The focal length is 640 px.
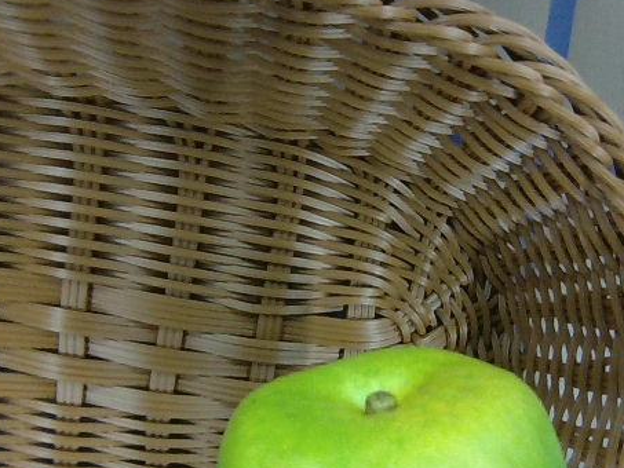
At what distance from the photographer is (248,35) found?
0.19 metres

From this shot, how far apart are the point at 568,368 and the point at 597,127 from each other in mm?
87

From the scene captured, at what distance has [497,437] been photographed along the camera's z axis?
13.2cm

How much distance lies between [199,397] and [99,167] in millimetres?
87

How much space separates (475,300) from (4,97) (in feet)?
0.59

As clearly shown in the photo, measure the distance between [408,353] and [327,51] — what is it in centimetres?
9.0

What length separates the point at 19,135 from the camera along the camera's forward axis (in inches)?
8.64

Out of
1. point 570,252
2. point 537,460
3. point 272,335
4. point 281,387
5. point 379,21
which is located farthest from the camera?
point 272,335

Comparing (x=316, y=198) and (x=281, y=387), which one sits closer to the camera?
(x=281, y=387)

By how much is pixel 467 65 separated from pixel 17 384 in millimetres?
181

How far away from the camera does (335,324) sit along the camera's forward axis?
233mm

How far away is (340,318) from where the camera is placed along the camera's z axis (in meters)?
0.23

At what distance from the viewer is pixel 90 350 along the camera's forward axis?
226 mm

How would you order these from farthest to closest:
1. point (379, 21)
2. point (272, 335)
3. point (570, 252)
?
point (272, 335)
point (570, 252)
point (379, 21)

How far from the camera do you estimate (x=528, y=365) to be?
0.23 metres

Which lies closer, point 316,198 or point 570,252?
point 570,252

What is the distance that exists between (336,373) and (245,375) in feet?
0.28

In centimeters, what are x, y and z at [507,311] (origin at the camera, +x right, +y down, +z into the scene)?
(7.5, 3.0, 24.1)

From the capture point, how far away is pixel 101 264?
221 millimetres

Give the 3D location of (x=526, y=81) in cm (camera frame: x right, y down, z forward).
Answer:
(5.9, -4.2, 17.7)

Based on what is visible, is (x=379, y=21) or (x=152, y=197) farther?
(x=152, y=197)

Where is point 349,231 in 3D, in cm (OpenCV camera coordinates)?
(1.3, -0.1, 23.2)

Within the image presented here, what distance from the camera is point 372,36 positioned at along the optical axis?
18.1cm
